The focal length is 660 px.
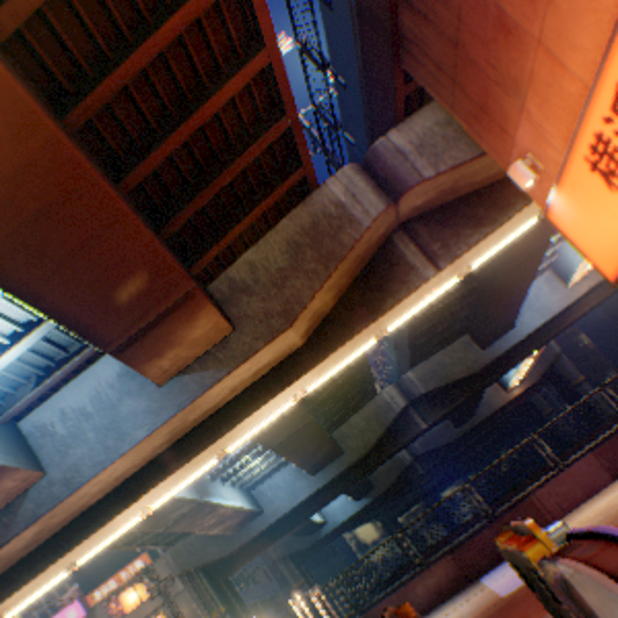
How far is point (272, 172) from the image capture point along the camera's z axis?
1468 cm

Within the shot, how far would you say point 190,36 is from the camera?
10.6 metres

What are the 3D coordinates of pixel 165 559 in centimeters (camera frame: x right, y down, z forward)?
(-801, 1400, 3461)

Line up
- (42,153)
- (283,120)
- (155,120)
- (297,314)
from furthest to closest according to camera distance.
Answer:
(297,314) > (283,120) > (155,120) > (42,153)

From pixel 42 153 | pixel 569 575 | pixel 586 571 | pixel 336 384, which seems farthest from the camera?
pixel 336 384

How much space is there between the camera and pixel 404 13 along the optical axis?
12.1 m

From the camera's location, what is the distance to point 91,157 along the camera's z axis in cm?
1011

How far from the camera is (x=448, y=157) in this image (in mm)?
15165

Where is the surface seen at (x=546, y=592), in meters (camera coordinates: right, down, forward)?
(2.36, 2.84, 6.39)

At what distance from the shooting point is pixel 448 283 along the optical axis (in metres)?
16.8

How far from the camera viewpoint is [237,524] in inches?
1312

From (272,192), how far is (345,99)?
430 centimetres

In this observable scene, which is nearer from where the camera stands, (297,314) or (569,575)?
(569,575)

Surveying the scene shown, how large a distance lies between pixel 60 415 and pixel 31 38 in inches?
341

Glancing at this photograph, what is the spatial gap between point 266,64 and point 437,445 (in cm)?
5241

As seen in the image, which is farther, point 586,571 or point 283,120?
point 283,120

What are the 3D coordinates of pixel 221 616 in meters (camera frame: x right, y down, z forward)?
(-4.74, 16.70, 33.31)

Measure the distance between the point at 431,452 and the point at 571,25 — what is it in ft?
182

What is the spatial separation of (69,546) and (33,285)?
846 cm

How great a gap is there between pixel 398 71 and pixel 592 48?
19.9 feet

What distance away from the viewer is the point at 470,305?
106 feet

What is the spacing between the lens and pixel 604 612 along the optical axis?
4066mm

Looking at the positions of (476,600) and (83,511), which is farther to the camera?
(83,511)
